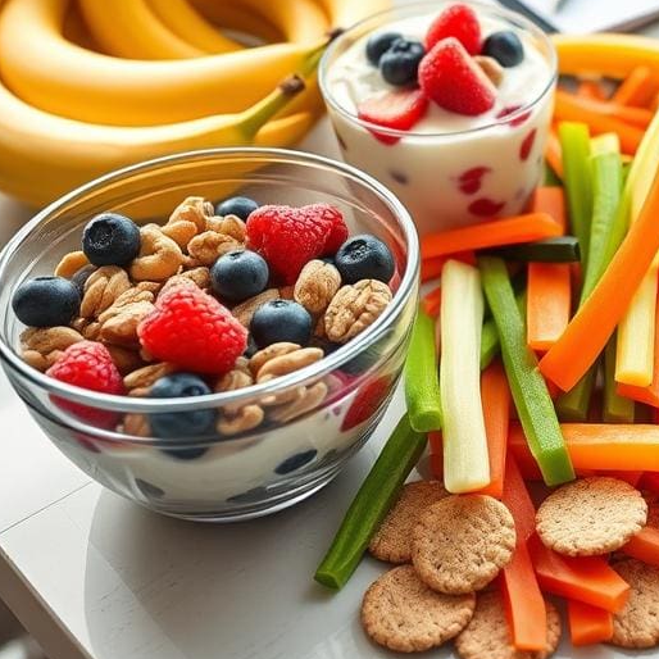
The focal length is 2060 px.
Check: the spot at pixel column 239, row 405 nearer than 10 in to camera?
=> nope
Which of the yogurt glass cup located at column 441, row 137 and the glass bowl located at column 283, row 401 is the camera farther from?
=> the yogurt glass cup
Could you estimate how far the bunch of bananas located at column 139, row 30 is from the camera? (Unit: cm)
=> 92.8 cm
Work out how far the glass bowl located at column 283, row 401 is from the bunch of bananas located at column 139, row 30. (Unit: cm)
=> 27.6 cm
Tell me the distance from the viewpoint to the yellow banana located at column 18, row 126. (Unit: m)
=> 0.850 m
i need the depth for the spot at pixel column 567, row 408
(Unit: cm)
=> 78.8 cm
